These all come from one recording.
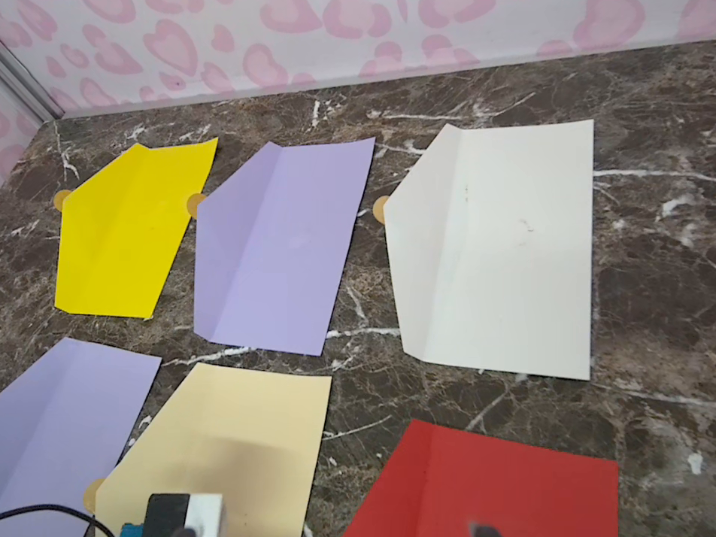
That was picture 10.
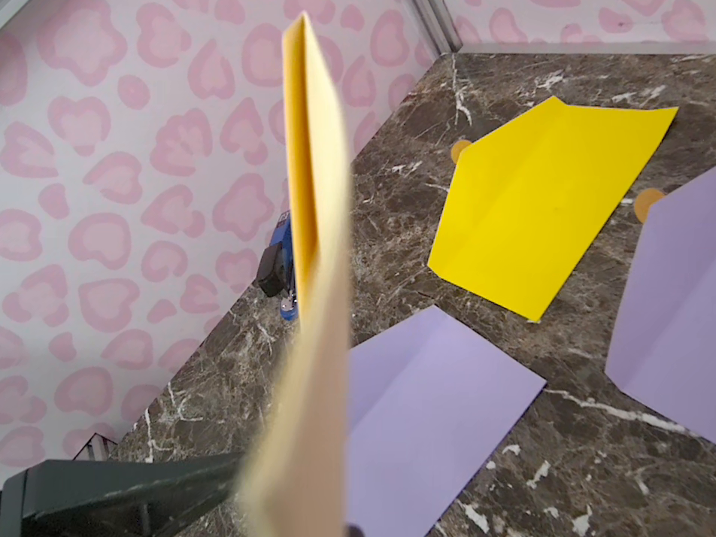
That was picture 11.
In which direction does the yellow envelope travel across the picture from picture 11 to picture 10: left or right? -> left
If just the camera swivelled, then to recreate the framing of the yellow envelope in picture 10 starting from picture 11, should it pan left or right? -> right
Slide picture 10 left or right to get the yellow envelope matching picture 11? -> right
